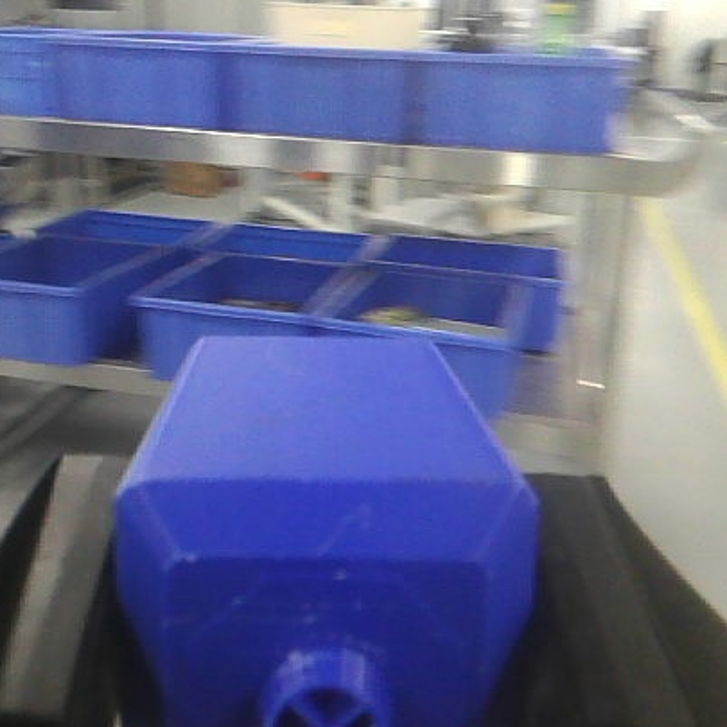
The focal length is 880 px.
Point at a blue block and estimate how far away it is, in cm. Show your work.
Position in the image: (327, 543)
Edges: (116, 564), (531, 576)
Size in pixels = sqrt((531 - 116)**2 + (576 - 564)**2) = 415 px
True size ~ 4.2 cm
Distance from the camera = focal length * true size / size in pixels = 880 * 4.2 / 415 = 8.9 cm
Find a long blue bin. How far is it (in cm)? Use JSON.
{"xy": [183, 309], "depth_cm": 170.1}
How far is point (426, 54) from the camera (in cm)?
148.4
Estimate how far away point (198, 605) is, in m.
0.08
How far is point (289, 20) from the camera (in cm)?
162.0
